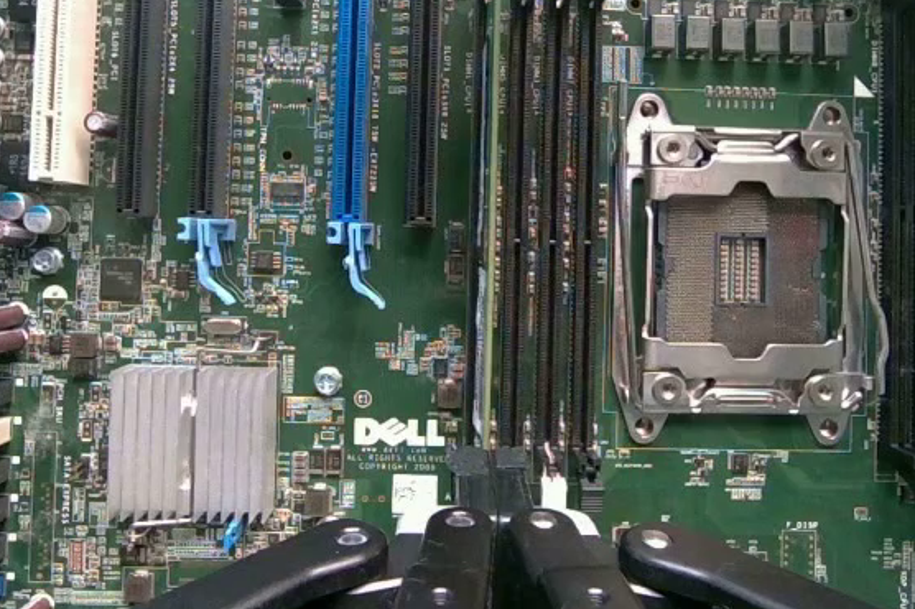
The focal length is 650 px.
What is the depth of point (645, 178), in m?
0.19
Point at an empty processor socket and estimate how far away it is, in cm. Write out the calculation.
Location: (746, 267)
Endpoints: (741, 413), (744, 128)
Span in pixels = √((744 − 741)² + (413 − 128)²) = 285 px
True span ≈ 8.4 cm
Distance from the camera = focal length × true span / span in pixels = 650 × 8.4 / 285 = 19.2 cm
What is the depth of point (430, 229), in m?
0.19
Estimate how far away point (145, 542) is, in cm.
18.7
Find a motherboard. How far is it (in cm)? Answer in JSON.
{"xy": [293, 316], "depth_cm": 19.0}
